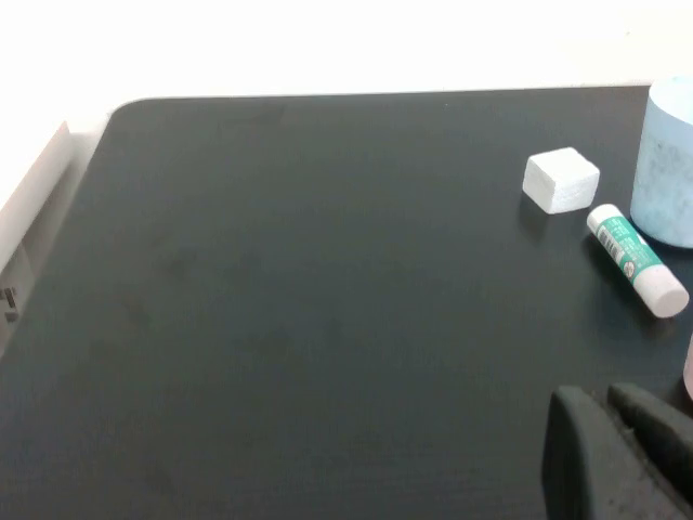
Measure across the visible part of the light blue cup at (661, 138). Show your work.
Actual size ≈ 10.0 cm
Edges: (661, 81), (661, 241)
Size in pixels = 241 − 81 = 160 px
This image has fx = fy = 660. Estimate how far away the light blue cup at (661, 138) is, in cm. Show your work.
Distance from the camera = focal length × actual size / size in pixels = 660 × 10.0 / 160 = 41.2 cm
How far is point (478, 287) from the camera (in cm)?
38.7
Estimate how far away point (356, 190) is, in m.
0.47
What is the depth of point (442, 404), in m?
0.32
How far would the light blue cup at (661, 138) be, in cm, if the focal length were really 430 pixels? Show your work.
Distance from the camera = focal length × actual size / size in pixels = 430 × 10.0 / 160 = 26.9 cm
